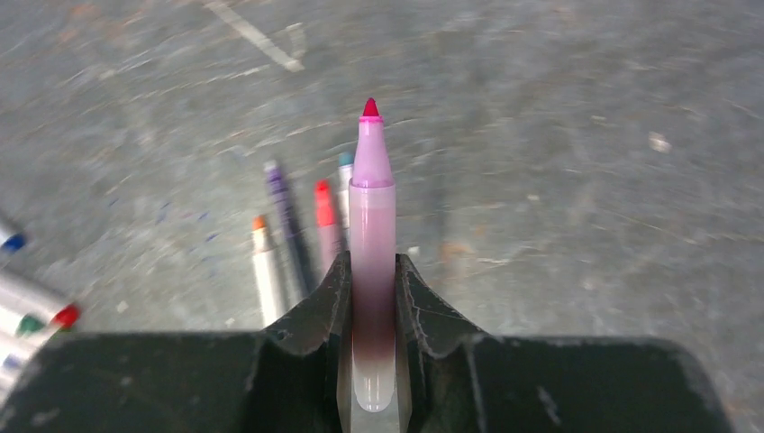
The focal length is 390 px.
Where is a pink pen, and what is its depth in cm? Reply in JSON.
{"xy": [372, 184], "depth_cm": 11.8}
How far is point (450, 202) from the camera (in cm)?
22.0
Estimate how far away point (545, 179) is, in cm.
21.3
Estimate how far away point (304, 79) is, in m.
0.219
